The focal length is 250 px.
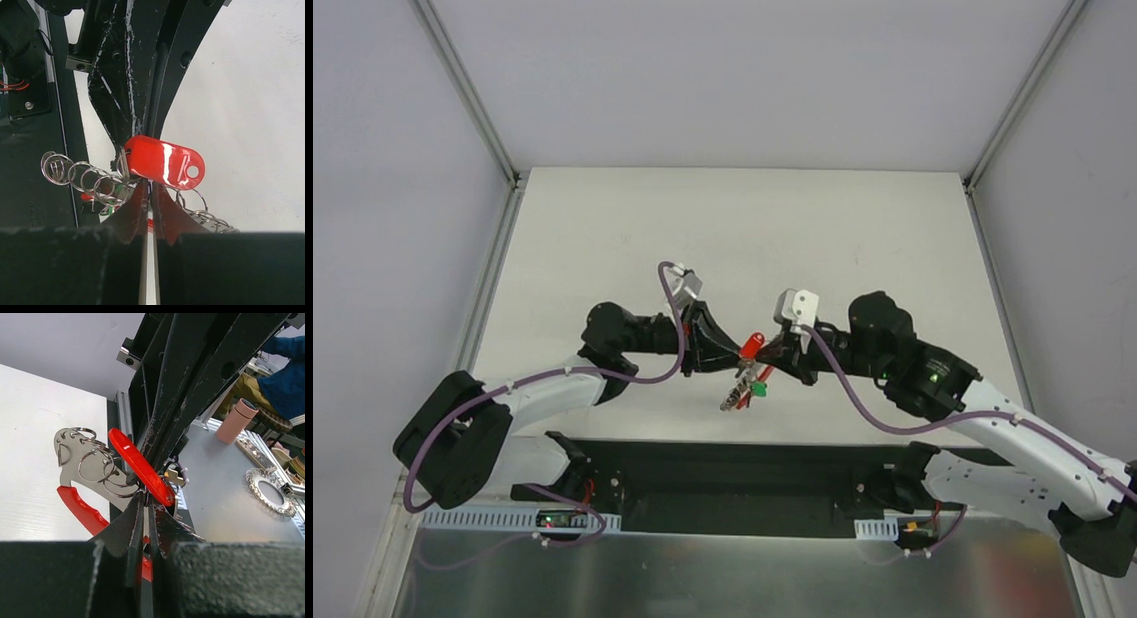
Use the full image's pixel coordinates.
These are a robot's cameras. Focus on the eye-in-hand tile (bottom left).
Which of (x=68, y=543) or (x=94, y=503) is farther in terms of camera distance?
(x=94, y=503)

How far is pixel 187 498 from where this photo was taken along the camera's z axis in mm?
530

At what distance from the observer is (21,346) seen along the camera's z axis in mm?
609

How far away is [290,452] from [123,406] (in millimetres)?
2769

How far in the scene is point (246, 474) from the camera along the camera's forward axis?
0.702 m

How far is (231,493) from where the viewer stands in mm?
616

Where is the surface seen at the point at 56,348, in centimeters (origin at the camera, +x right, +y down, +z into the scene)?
(-24.2, -29.6, 62.6)

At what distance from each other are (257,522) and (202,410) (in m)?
0.505

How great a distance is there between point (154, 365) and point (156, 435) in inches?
2.21

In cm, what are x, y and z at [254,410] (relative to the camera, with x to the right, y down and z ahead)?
(29.7, -15.8, 73.2)

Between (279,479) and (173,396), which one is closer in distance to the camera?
(173,396)

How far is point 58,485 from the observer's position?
0.414 metres

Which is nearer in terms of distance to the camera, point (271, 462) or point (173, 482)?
point (173, 482)

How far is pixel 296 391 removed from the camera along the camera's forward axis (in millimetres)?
1602

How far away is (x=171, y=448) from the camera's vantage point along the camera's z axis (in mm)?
147

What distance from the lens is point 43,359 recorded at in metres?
0.638

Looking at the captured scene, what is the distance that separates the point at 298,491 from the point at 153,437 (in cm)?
73.9
